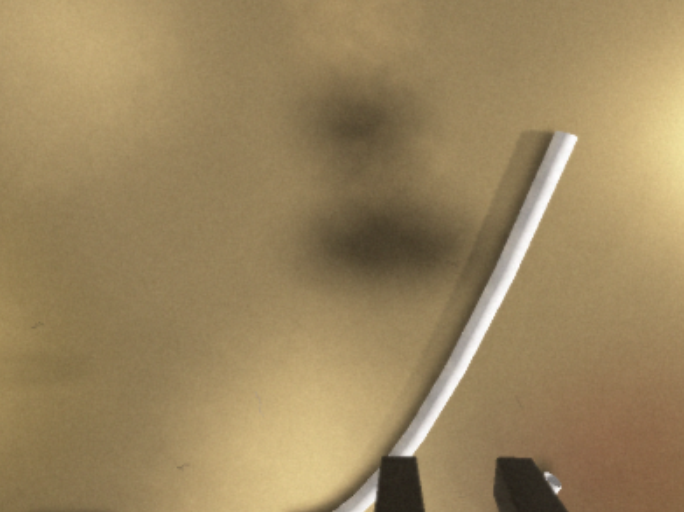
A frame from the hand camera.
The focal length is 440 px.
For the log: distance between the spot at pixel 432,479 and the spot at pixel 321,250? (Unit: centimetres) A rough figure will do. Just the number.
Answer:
10
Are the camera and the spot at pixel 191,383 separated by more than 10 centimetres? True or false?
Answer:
True.
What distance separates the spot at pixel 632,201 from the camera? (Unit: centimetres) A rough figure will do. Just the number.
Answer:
13
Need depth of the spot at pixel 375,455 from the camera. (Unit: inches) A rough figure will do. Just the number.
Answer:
7
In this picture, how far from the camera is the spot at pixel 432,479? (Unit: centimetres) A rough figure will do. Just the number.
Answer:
17
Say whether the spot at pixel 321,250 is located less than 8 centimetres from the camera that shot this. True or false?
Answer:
False.
